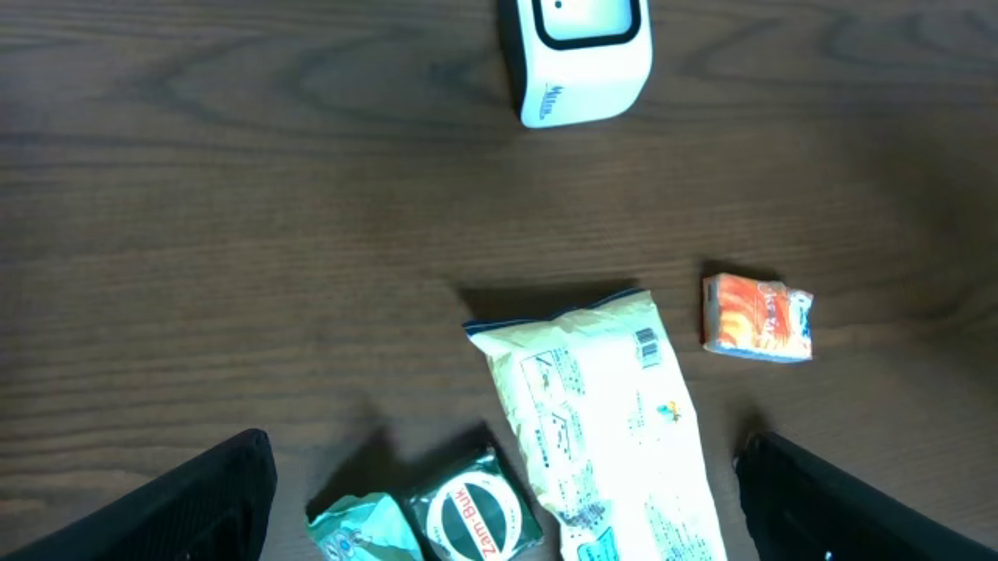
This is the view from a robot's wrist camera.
Is the small orange packet small enough across to fit a 4.3 cm opening? (Y/N)
N
